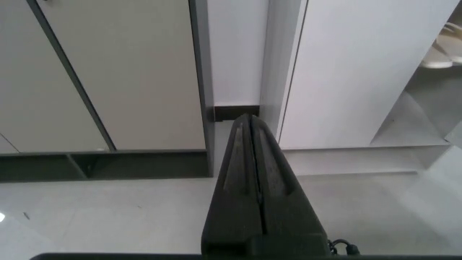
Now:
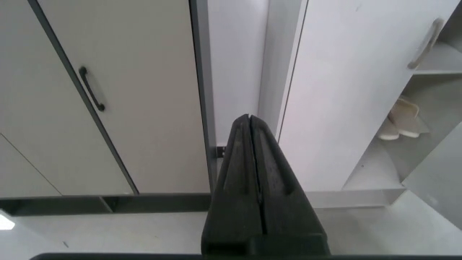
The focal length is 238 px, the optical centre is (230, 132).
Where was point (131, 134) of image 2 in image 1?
[95, 48]
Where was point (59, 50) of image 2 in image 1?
out of view
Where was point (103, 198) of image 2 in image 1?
[72, 157]
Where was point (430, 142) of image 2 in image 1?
out of view
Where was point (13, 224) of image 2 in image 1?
out of view
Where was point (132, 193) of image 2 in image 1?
[107, 149]
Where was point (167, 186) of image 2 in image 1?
[152, 139]
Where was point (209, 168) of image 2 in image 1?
[204, 111]
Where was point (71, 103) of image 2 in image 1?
out of view
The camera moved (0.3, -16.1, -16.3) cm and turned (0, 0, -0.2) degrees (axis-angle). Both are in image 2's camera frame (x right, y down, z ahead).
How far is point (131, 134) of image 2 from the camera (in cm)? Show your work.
Same point in image 1: (95, 48)
Lens distortion: small
Without the rotation = (95, 48) rotated by (0, 0, 0.2) degrees = (95, 48)
Shift in y = 48 − 134 = -86 px
Pixels from centre = 48 − 132 = -84 px
Depth = (focal length × move down − pixels from centre × move ahead) ÷ shift = (238 × (-16.1) − (-84) × (-16.3)) ÷ (-86) = (-3831.8 − 1369.2) ÷ (-86) = -5201 ÷ (-86) = 60.5 cm
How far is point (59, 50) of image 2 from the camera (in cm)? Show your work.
Same point in image 1: out of view, so can't triangulate
Depth ≈ 42.9 cm
